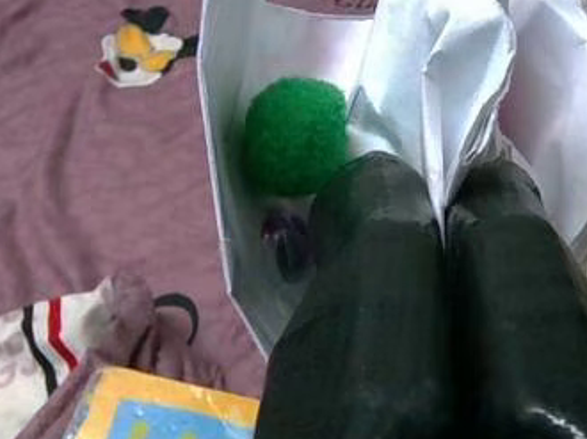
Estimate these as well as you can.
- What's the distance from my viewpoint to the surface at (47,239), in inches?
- 22.9in.
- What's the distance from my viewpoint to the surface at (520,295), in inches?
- 2.5in.
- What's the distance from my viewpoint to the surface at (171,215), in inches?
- 22.9in.
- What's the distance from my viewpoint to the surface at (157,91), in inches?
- 27.8in.
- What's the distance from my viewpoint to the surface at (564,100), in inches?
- 4.1in.
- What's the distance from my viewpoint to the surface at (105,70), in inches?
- 29.3in.
